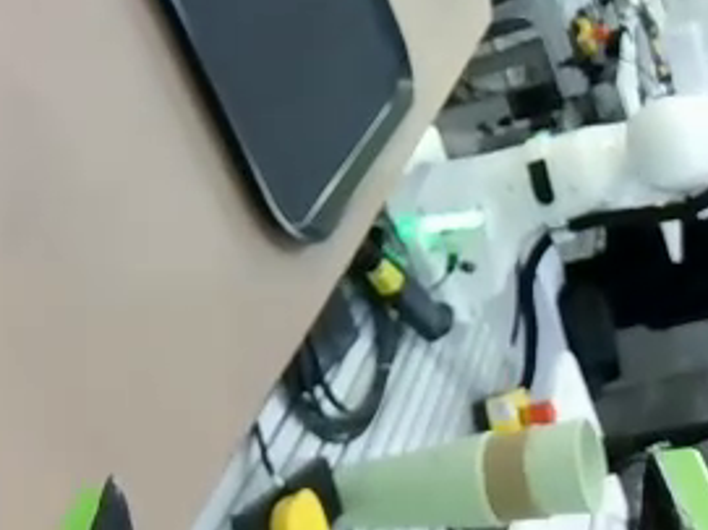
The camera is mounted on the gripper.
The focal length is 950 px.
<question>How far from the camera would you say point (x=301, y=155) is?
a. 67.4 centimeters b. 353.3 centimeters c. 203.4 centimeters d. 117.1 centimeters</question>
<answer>a</answer>
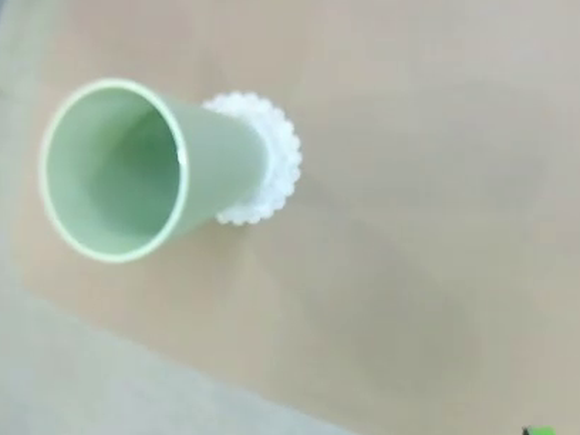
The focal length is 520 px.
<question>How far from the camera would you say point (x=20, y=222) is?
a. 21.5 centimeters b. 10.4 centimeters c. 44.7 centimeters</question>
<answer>c</answer>
